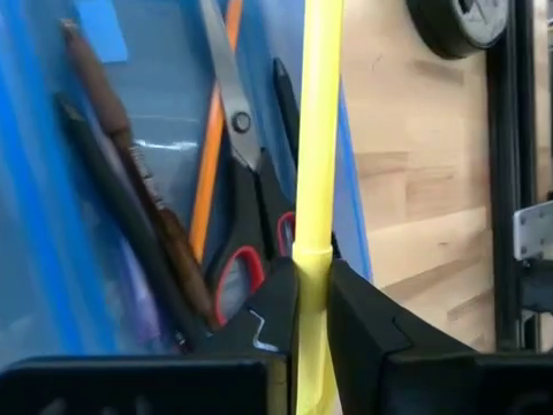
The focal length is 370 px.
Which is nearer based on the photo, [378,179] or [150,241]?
[150,241]

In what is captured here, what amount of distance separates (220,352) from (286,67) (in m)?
0.203

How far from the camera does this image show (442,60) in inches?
12.99

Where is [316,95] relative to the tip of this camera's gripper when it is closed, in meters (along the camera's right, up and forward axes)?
(0.000, 0.050, -0.011)

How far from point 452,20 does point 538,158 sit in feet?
0.792

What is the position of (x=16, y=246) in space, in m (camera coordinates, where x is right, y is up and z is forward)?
(-0.106, -0.016, 0.151)

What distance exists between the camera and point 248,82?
0.217m

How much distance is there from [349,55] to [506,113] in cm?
20.4

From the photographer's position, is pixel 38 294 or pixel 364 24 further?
pixel 364 24

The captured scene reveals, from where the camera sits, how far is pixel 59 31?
0.163 metres

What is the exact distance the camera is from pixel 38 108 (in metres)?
0.157

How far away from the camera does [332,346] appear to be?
8.4 centimetres

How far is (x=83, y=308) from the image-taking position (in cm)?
16.5

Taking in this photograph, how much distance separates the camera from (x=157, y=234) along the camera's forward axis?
17.5 centimetres

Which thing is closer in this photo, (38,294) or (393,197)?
(38,294)

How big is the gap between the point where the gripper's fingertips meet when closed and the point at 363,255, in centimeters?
16.4

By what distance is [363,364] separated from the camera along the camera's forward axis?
65 mm

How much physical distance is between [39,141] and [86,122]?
0.020 meters

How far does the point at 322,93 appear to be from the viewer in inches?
3.85

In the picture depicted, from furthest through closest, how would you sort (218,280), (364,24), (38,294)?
(364,24)
(218,280)
(38,294)

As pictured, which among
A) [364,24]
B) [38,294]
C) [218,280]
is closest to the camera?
[38,294]

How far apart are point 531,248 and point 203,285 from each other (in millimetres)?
363

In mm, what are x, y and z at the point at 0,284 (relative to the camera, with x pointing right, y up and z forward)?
(-111, -31, 148)

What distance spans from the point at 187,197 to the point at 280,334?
0.472 ft

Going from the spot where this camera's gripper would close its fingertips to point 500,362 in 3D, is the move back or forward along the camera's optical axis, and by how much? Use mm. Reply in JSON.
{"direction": "back", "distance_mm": 74}

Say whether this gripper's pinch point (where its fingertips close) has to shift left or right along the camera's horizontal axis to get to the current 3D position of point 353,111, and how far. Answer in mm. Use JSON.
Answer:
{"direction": "right", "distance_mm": 44}

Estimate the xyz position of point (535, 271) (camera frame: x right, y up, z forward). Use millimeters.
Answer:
(264, -65, 376)
